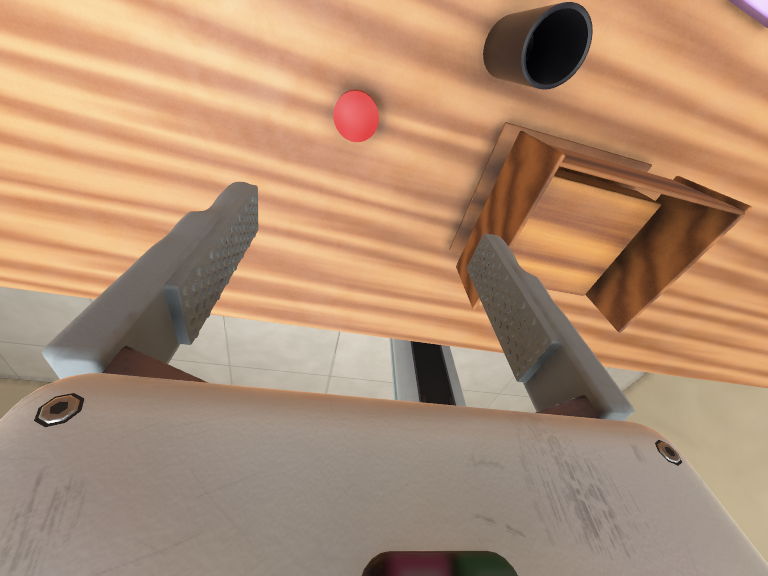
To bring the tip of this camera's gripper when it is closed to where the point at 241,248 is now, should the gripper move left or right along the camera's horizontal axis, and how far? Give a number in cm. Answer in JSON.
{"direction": "left", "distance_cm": 5.0}

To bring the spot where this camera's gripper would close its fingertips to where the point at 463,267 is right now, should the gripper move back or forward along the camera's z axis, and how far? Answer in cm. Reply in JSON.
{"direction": "forward", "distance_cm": 21.1}

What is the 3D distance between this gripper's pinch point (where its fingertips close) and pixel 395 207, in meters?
0.24

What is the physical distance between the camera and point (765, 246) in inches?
17.26

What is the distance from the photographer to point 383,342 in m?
1.74

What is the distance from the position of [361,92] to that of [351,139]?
0.136ft

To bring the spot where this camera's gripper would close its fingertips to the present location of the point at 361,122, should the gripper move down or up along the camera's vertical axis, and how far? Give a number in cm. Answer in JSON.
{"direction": "up", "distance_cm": 13.3}

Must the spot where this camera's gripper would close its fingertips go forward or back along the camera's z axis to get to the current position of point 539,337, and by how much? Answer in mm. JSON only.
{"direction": "back", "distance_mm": 45}

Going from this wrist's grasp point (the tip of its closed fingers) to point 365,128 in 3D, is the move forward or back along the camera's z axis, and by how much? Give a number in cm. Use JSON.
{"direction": "forward", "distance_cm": 15.2}

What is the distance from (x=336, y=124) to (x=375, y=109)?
0.04 meters

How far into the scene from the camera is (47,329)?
5.104 ft

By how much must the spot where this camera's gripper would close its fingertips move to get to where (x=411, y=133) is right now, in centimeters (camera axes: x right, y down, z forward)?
(3.4, -13.9, 17.9)

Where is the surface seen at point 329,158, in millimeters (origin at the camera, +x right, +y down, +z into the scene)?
(-61, -144, 335)

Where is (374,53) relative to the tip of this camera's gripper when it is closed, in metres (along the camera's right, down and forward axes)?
(-0.004, -0.191, 0.135)

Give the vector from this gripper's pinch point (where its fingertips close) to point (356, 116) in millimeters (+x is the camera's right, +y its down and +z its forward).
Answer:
(-21, -137, 144)

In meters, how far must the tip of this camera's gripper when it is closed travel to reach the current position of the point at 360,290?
0.32

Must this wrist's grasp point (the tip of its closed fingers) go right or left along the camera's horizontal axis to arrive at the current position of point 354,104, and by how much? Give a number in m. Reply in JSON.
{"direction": "left", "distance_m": 0.023}

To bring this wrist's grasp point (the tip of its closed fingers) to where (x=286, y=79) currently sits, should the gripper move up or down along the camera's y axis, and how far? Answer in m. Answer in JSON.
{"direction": "up", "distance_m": 0.173}

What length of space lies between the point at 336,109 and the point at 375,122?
3.9 cm

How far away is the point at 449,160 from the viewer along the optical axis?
34.2cm
